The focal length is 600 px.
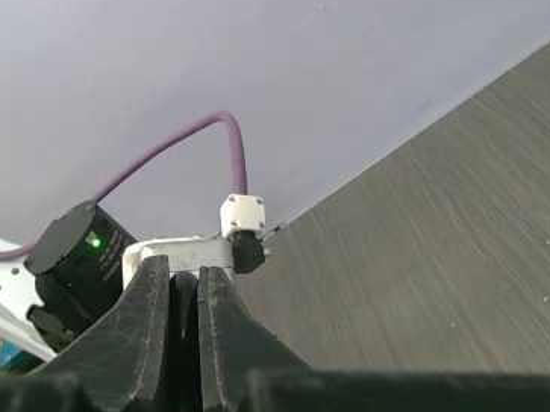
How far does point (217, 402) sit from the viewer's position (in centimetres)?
6.7

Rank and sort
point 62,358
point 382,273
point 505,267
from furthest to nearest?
point 382,273, point 505,267, point 62,358

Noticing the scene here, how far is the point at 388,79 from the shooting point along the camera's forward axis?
75.2 centimetres

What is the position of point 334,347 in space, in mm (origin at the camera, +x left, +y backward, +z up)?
(-55, -578, -135)

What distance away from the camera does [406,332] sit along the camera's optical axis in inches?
21.23

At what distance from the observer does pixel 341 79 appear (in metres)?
0.743

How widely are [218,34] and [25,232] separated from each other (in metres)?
0.386

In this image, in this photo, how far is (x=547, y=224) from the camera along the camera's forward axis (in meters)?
0.528

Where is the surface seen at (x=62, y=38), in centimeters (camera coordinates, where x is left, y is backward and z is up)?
(24.6, -66.4, 19.5)

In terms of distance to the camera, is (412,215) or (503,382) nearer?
(503,382)

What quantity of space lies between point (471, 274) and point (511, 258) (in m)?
0.035

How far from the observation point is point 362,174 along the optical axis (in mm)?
741

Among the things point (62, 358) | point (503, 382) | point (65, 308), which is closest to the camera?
point (503, 382)

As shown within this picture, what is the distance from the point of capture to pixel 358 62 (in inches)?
28.91

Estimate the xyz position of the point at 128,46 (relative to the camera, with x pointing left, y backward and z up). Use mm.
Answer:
(173, -681, 188)

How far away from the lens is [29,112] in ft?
2.315

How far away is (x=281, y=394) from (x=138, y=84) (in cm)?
70.8

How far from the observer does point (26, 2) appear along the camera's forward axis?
636 millimetres

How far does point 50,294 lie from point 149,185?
47.2cm

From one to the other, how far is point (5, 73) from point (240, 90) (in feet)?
0.934

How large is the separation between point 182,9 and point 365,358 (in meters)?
0.424

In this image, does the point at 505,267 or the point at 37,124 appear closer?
the point at 505,267

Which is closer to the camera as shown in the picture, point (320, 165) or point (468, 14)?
point (468, 14)
